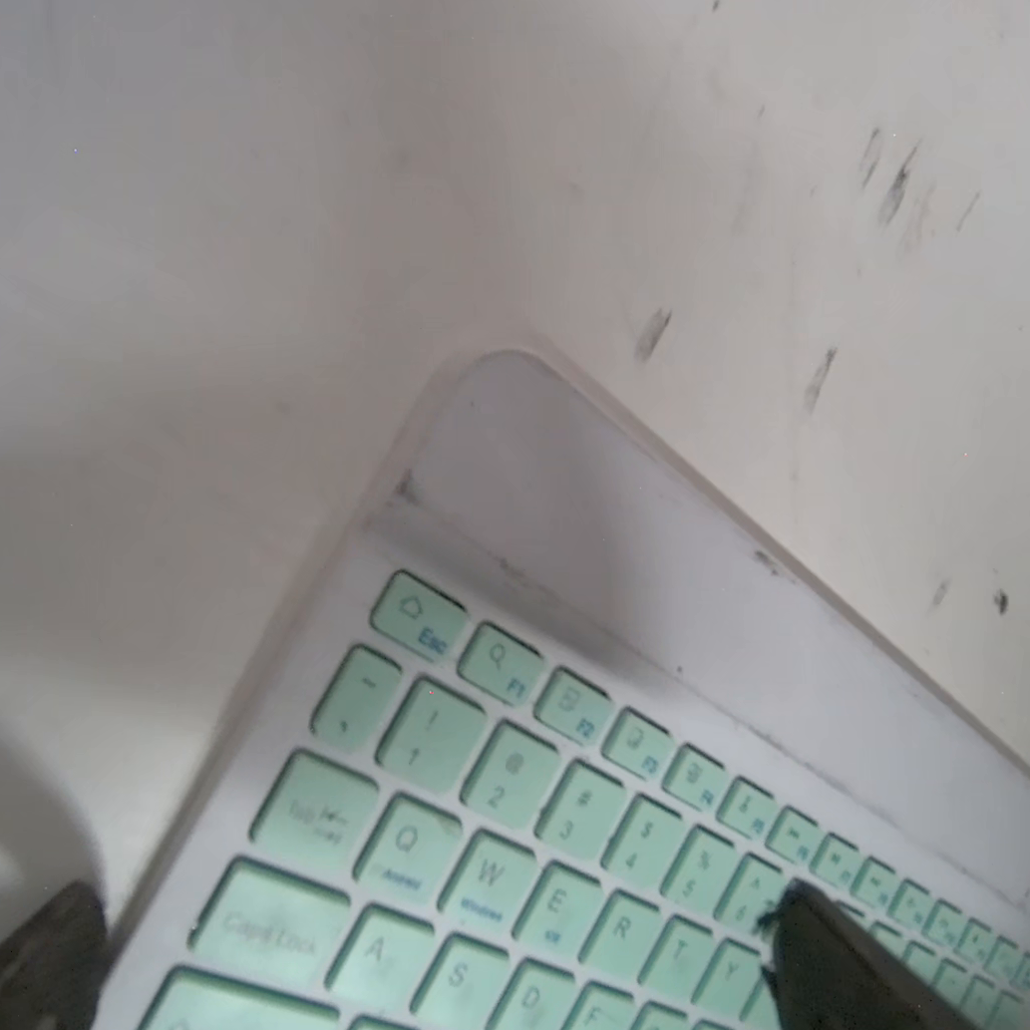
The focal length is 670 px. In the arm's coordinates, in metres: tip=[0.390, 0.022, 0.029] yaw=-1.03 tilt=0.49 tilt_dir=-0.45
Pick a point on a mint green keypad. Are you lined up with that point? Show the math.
Mint green keypad: at (517, 766)
Where the gripper would land: (398, 847)
Error right in the image ≈ 0.022 m
Error up in the image ≈ 0.009 m
Image right, in the arm's axes = (cos(yaw), sin(yaw)) = (cos(-1.03), sin(-1.03)) = (0.515, -0.857)
Image up, in the arm's axes = (-sin(yaw), cos(yaw)) = (0.857, 0.515)
Move = error right * image right + error up * image up = 0.022 * (0.515, -0.857) + 0.009 * (0.857, 0.515) = (0.019, -0.014) m
Goal = tip + move = (0.390, 0.022) + (0.019, -0.014) = (0.409, 0.008) m
Length of the move = sqrt(0.019^2 + (-0.014)^2) = 0.024 m
Lined up (within 0.02 m)? 0.024 >= 0.02, so no
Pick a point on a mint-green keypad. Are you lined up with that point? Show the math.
Mint-green keypad: at (418, 616)
Where the gripper would land: (398, 847)
Error right in the image ≈ 0.004 m
Error up in the image ≈ 0.036 m
Image right, in the arm's axes = (cos(yaw), sin(yaw)) = (cos(-1.03), sin(-1.03)) = (0.515, -0.857)
Image up, in the arm's axes = (-sin(yaw), cos(yaw)) = (0.857, 0.515)
Move = error right * image right + error up * image up = 0.004 * (0.515, -0.857) + 0.036 * (0.857, 0.515) = (0.033, 0.015) m
Goal = tip + move = (0.390, 0.022) + (0.033, 0.015) = (0.423, 0.037) m
Length of the move = sqrt(0.033^2 + 0.015^2) = 0.036 m
Lined up (within 0.02 m)? 0.036 >= 0.02, so no
